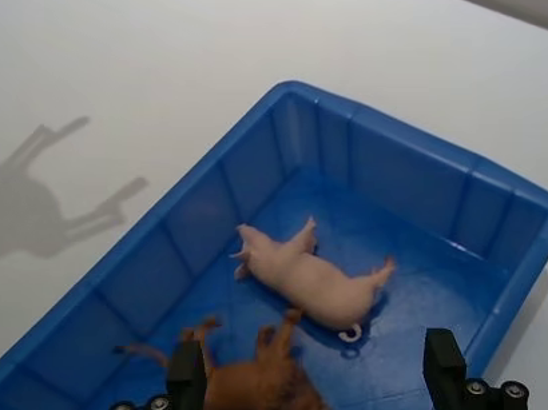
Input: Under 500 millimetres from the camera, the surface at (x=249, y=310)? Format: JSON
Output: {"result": true}
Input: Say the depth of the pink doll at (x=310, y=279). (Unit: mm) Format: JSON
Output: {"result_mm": 297}
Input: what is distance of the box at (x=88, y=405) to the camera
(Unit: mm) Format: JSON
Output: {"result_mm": 292}
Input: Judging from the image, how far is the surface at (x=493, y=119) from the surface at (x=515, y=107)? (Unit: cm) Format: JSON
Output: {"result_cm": 2.0}
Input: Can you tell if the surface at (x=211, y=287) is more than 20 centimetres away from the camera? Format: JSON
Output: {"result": true}
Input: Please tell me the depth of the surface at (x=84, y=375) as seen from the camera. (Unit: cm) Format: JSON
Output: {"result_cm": 27.9}
